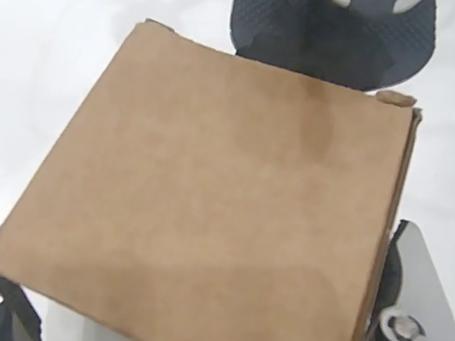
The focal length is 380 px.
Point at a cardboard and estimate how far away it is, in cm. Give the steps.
Location: (253, 154)
Endpoints: (66, 128), (380, 269)
Apparent size = √((380 − 66)² + (269 − 128)²) = 344 px
Actual size ≈ 8.5 cm
Distance = focal length × actual size ÷ apparent size = 380 × 8.5 ÷ 344 = 9.4 cm
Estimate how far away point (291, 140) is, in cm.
10.0
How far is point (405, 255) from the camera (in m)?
0.102
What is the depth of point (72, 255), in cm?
8.2
